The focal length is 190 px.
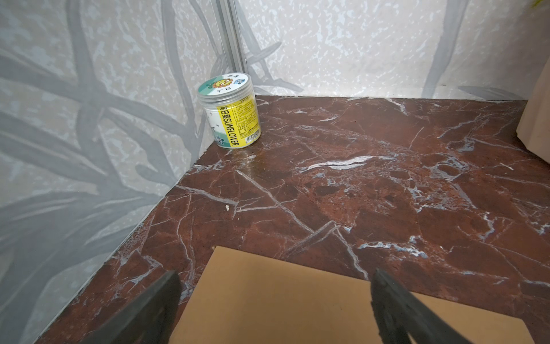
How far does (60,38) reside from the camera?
7.85 inches

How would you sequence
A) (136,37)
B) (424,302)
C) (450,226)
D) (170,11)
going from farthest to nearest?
(170,11) > (136,37) > (450,226) > (424,302)

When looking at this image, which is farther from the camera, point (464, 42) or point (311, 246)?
point (464, 42)

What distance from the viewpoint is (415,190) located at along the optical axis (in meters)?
0.213

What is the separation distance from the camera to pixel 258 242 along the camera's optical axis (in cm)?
19.7

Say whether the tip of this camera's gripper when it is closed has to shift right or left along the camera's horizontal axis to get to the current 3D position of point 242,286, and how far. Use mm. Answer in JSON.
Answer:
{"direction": "left", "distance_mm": 28}

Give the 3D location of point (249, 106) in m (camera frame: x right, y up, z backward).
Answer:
(-0.037, 0.090, -0.288)

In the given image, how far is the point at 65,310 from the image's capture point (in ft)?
0.587

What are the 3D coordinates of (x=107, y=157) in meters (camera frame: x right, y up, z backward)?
(-0.218, 0.017, -0.252)

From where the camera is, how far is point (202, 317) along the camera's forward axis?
156mm

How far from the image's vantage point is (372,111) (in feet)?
1.093

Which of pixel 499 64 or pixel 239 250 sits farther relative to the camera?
pixel 499 64

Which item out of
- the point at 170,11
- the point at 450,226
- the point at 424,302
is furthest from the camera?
the point at 170,11

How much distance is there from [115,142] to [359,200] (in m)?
0.318

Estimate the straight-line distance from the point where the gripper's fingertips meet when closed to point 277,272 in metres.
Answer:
0.084

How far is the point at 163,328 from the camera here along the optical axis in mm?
83

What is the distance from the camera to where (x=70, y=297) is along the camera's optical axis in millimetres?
232

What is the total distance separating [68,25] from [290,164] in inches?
11.22

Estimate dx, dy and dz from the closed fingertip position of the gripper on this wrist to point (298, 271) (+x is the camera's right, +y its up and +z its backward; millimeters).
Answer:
(22, -32, -75)

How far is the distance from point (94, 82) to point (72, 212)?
0.147 m

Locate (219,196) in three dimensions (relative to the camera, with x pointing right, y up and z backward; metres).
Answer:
(-0.071, -0.030, -0.250)

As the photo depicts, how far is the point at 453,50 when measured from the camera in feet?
1.044

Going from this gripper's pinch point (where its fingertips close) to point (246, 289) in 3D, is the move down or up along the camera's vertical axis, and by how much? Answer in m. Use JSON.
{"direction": "down", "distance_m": 0.045}

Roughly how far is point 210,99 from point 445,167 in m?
0.309

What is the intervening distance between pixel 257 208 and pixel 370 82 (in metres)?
0.342

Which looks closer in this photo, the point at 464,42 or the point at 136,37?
the point at 136,37

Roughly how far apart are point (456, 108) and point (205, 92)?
1.277 ft
